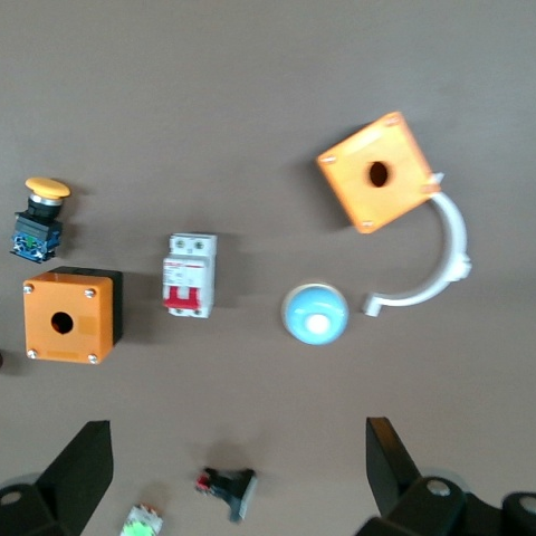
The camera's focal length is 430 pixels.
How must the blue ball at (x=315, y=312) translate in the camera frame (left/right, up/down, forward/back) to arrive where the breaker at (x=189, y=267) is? Left: 0.115 m; up: 0.043 m; back: 0.034 m.
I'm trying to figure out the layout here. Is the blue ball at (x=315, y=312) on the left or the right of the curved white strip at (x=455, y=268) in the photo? Left.
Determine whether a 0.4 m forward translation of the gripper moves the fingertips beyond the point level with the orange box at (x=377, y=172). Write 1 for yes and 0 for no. 1
